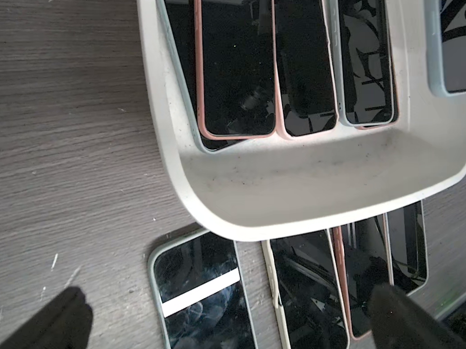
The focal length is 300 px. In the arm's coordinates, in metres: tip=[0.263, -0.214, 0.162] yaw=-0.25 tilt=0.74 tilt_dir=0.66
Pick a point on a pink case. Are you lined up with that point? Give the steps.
Pink case: at (233, 38)
Going straight down, the gripper lands at: (126, 225)
Offset right in the image ~ 0.076 m
Offset up in the image ~ 0.139 m
Image right, in the arm's axes = (cos(yaw), sin(yaw)) = (cos(-0.25), sin(-0.25)) = (0.969, -0.247)
Image up, in the arm's axes = (-sin(yaw), cos(yaw)) = (0.247, 0.969)
Move = offset right * image right + offset up * image up = 0.076 * (0.969, -0.247) + 0.139 * (0.247, 0.969) = (0.108, 0.116) m
Goal = tip + move = (0.263, -0.214) + (0.108, 0.116) = (0.371, -0.098) m
Distance to move = sqrt(0.108**2 + 0.116**2) = 0.158 m
Lined up (within 0.02 m)? 0.158 >= 0.02, so no
